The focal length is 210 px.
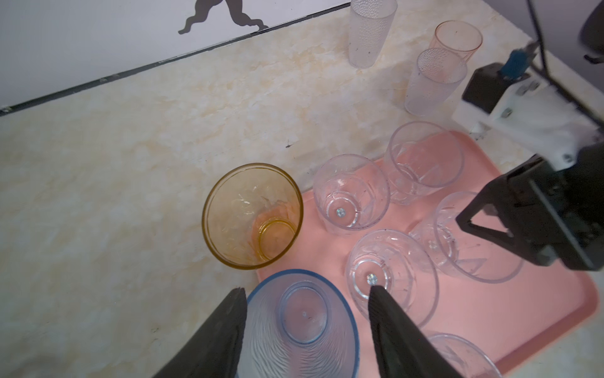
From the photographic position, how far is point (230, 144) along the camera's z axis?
0.37 metres

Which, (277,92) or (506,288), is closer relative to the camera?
(506,288)

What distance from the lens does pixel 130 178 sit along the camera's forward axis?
349 millimetres

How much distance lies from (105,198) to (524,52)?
52.5 centimetres

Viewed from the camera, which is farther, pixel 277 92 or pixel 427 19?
pixel 427 19

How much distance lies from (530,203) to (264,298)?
19.7 cm

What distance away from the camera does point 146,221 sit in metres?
0.32

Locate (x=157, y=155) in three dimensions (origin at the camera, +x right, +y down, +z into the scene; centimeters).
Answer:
(-25.7, -4.0, 36.5)

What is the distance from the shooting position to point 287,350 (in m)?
0.15

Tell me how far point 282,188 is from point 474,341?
0.28 metres

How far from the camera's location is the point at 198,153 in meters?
0.36

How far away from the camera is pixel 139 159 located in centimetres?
36.3

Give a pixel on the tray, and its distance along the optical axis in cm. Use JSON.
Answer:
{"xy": [523, 311], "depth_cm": 25.6}

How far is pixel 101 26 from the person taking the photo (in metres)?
0.41

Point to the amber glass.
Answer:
(252, 216)

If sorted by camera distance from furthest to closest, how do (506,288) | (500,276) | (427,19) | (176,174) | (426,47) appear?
(427,19)
(426,47)
(176,174)
(506,288)
(500,276)

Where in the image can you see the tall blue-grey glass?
[302, 314]

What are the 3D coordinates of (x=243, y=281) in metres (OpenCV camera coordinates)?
(-0.084, 0.127, 0.283)

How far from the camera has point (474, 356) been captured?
180 millimetres

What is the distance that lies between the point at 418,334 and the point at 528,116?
0.619 ft
